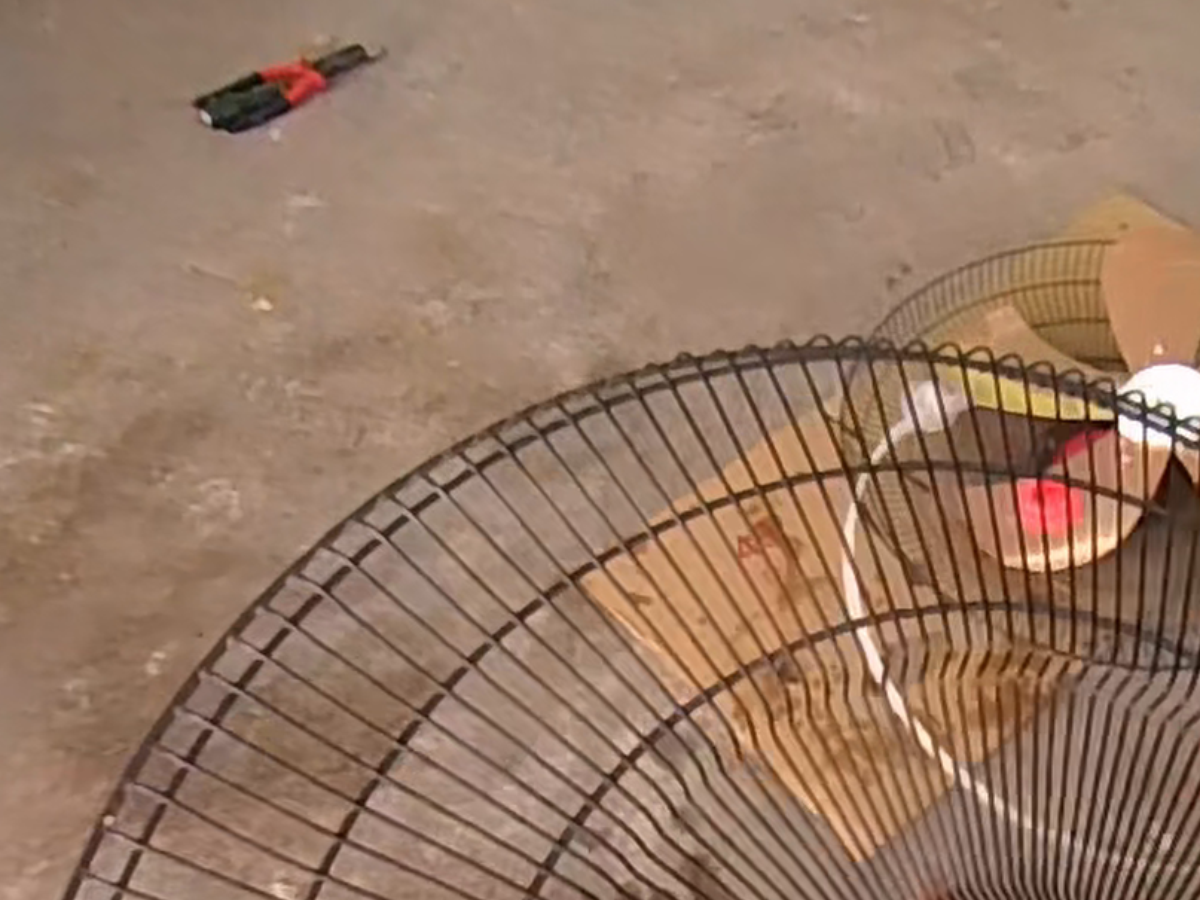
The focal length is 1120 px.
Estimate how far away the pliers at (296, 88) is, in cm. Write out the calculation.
Edge pixels: (200, 122), (375, 51)
Real size across the view: about 24.4 cm
Apparent size = sqrt((375 - 200)^2 + (122 - 51)^2) = 189 px
Depth = focal length * real size / apparent size = 1120 * 24.4 / 189 = 144.6 cm
